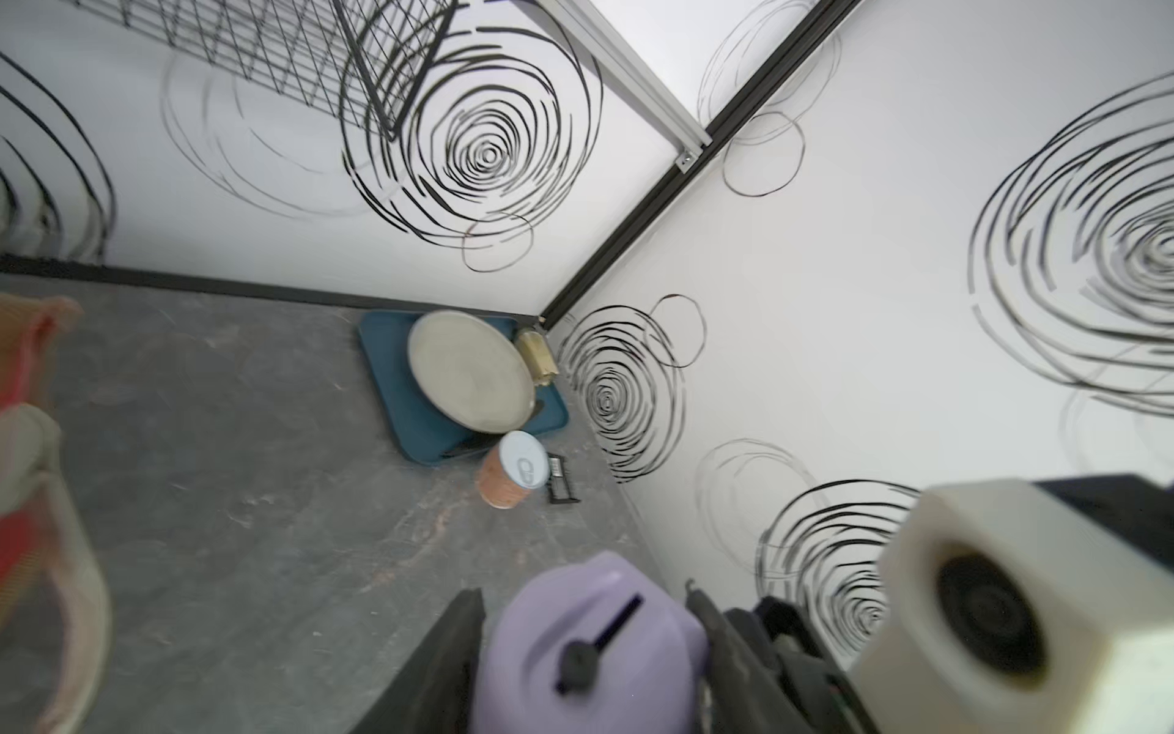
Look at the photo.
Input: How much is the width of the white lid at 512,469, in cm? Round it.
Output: For the white lid at 512,469, the width is 8 cm.
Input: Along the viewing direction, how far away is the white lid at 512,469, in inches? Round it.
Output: The white lid at 512,469 appears at a camera distance of 20 in.
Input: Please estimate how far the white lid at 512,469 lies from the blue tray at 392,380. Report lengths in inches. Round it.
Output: From the white lid at 512,469 to the blue tray at 392,380 it is 7 in.
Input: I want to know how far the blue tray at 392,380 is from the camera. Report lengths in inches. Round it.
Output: The blue tray at 392,380 lies at roughly 21 in from the camera.
